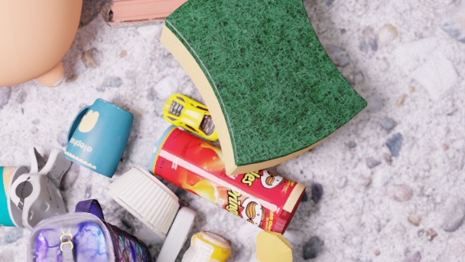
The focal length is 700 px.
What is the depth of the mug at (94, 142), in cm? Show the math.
Opposite edges: (112, 103), (83, 167)
Physical size across the line of sight ≈ 10.8 cm
Apparent size = √((112 - 83)² + (167 - 103)²) = 70 px
Depth = focal length × physical size / apparent size = 700 × 10.8 / 70 = 108.0 cm
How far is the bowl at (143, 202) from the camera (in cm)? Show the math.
Opposite edges: (113, 180), (170, 226)
Physical size across the line of sight ≈ 11.0 cm
Apparent size = √((170 - 113)² + (226 - 180)²) = 73 px
Depth = focal length × physical size / apparent size = 700 × 11.0 / 73 = 105.5 cm
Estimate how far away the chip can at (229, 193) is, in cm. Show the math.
Opposite edges: (154, 149), (294, 213)
Physical size across the line of sight ≈ 22.3 cm
Apparent size = √((294 - 154)² + (213 - 149)²) = 154 px
Depth = focal length × physical size / apparent size = 700 × 22.3 / 154 = 101.4 cm
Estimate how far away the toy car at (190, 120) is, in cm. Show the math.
Opposite edges: (162, 110), (217, 136)
Physical size across the line of sight ≈ 9.1 cm
Apparent size = √((217 - 162)² + (136 - 110)²) = 61 px
Depth = focal length × physical size / apparent size = 700 × 9.1 / 61 = 104.4 cm
